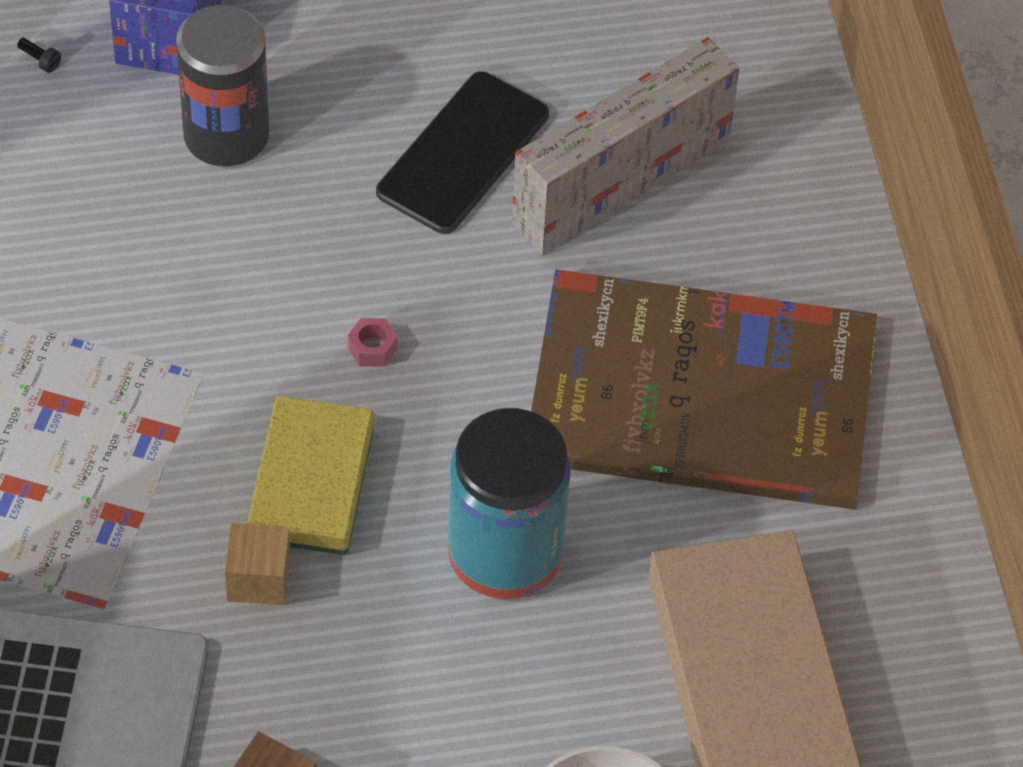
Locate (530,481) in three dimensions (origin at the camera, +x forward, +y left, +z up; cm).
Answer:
(236.0, -1.3, -6.6)

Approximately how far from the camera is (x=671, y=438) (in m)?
2.527

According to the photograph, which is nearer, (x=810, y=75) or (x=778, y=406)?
(x=778, y=406)

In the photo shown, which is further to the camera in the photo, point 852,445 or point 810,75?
point 810,75

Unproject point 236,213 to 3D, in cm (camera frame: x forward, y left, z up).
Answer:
(264.1, 20.9, 12.9)

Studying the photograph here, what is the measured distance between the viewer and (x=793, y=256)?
8.649ft

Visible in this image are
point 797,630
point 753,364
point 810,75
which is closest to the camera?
point 797,630

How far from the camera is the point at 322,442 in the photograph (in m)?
2.499

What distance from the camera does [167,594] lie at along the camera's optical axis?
2.455 metres

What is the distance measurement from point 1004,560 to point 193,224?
2.172 ft

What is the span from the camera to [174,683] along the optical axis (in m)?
2.403

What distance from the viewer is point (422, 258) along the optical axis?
103.28 inches

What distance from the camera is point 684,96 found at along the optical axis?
2.602 metres

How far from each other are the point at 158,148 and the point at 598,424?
42.0cm

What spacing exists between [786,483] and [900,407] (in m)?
0.117

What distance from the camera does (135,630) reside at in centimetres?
242.5

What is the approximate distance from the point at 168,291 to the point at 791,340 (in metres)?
0.466

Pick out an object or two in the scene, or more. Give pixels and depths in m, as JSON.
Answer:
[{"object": "bolt", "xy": [43, 55], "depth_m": 2.696}, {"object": "book", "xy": [707, 388], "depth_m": 2.552}]
